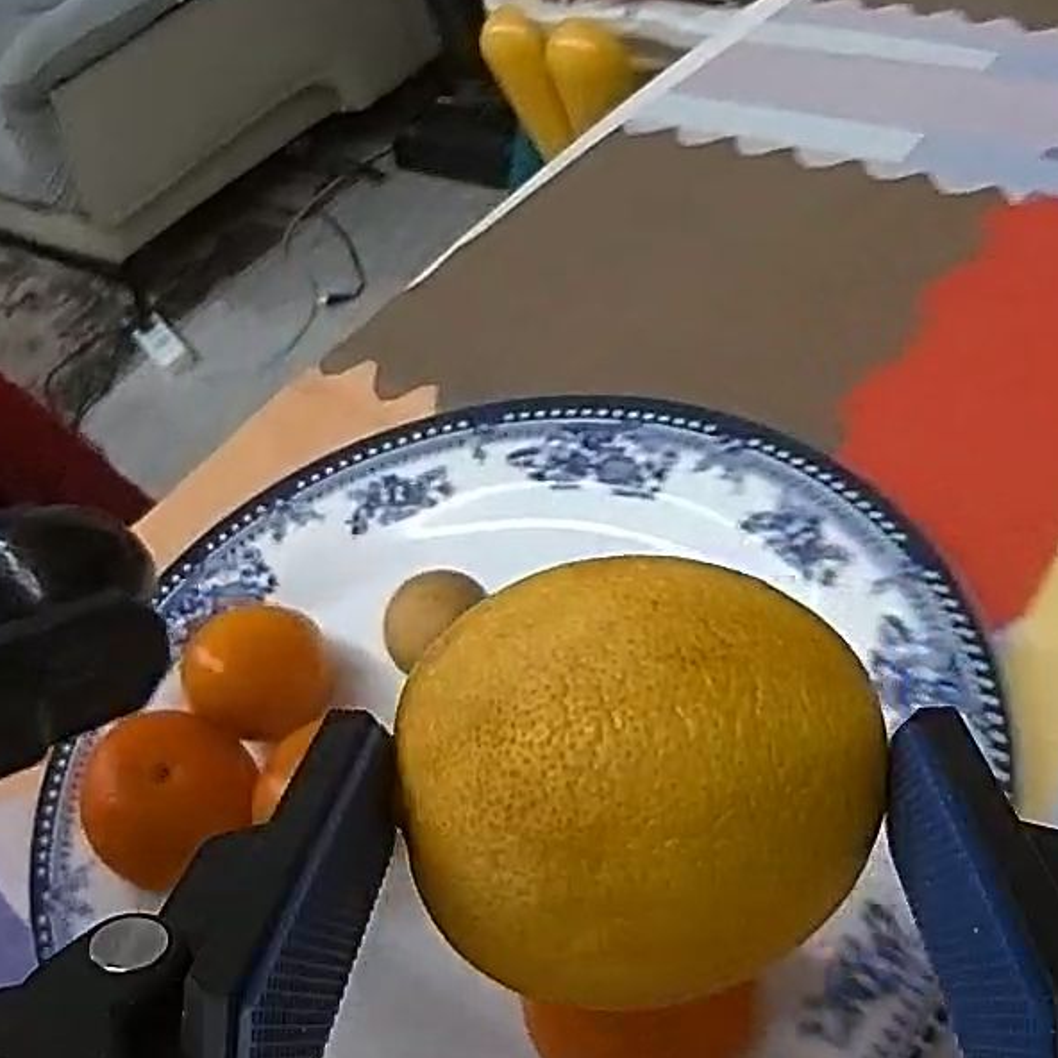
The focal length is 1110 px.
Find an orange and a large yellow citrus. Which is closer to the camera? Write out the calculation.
Orange: at (644, 1046), depth ≈ 15.3 cm
Large yellow citrus: at (644, 814), depth ≈ 10.1 cm
Depths: 10.1 < 15.3
Closer: large yellow citrus
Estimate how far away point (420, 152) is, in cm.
197.0
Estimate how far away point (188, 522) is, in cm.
30.1
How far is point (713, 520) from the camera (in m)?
0.259
